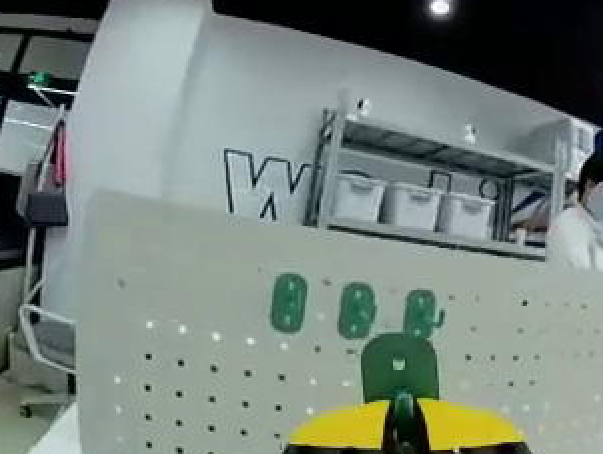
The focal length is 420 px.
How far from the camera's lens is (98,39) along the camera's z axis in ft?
7.704

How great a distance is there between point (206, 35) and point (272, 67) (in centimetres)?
53.8

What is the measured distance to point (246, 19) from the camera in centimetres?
277.4

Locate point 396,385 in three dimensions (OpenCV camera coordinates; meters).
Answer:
(0.029, 0.052, 0.129)

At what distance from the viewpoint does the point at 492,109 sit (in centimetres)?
300.0

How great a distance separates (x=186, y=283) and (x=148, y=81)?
243.7 centimetres

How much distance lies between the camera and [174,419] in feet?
0.984

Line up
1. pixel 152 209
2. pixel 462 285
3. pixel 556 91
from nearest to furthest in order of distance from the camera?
pixel 152 209 → pixel 462 285 → pixel 556 91

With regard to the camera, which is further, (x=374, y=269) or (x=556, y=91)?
(x=556, y=91)

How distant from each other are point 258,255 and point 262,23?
2.892m

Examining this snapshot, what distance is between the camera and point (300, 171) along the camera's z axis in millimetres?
2774

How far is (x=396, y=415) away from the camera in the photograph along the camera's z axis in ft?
0.366

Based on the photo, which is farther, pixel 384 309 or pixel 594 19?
pixel 594 19

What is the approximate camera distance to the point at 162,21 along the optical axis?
2.404 m

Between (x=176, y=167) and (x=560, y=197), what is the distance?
249.3cm

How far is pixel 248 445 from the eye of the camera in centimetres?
30.6

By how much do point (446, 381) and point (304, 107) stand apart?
2.651 meters

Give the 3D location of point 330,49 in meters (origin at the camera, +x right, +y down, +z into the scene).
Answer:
(0.169, -1.270, 2.846)

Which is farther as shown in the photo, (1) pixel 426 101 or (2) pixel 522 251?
(1) pixel 426 101

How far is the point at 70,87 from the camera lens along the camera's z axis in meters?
3.004

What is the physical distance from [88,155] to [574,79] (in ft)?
12.444

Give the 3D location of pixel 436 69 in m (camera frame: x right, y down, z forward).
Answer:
(0.998, -1.213, 2.950)

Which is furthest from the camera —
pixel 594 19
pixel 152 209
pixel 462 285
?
pixel 594 19
